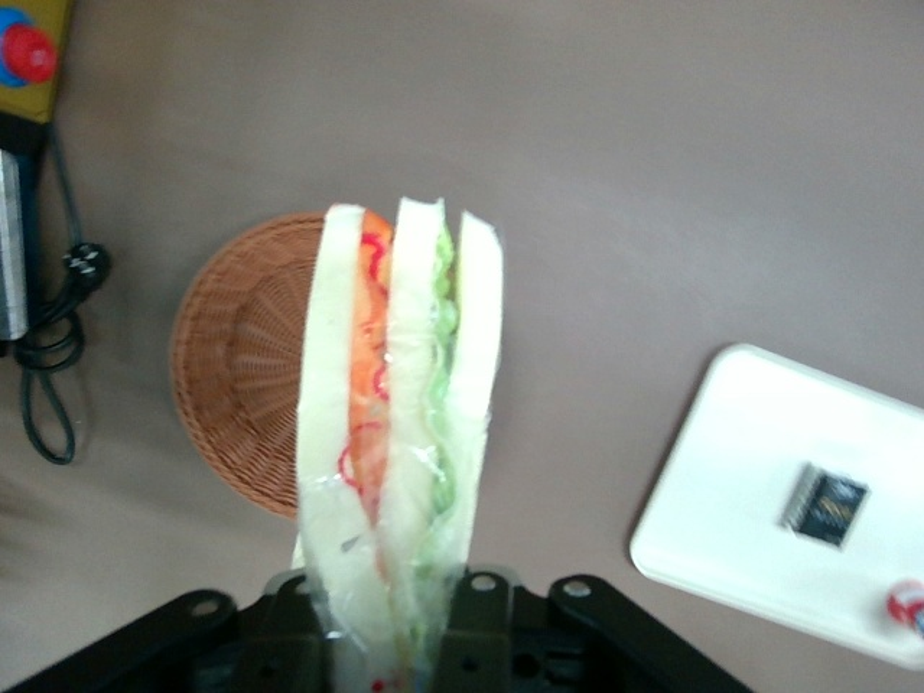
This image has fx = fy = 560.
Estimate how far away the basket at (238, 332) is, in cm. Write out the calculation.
Physical span ≈ 24.0 cm
Edge pixels: (229, 483), (252, 228)
Span in pixels = sqrt((252 - 229)^2 + (483 - 228)^2) = 256 px
Distance from the camera = focal length * physical span / span in pixels = 560 * 24.0 / 256 = 52.5 cm
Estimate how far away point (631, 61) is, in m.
0.52
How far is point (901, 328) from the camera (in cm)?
55.9
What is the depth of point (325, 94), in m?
0.52
